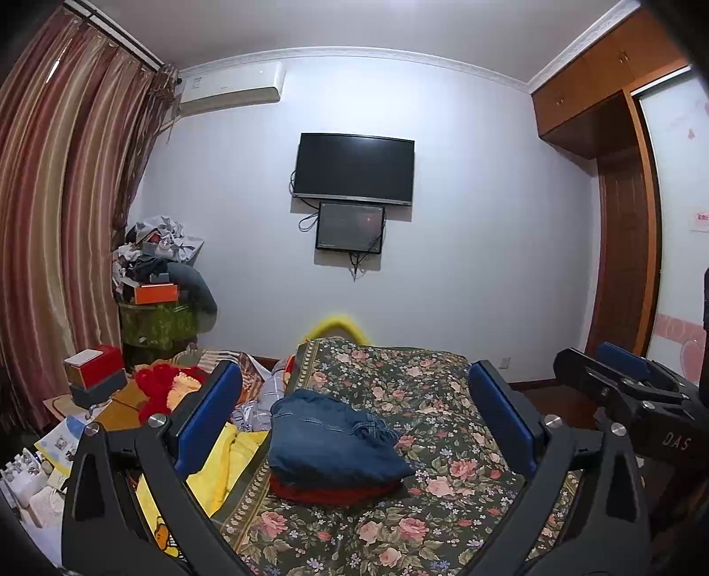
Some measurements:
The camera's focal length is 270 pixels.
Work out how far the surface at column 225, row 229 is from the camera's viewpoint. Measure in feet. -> 5
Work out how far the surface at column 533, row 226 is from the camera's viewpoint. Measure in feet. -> 5
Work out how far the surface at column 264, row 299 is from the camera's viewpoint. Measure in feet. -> 5
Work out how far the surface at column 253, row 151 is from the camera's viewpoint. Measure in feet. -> 5
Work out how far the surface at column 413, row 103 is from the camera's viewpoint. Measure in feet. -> 5
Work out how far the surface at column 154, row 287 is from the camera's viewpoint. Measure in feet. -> 4
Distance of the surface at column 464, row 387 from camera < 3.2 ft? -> Yes.
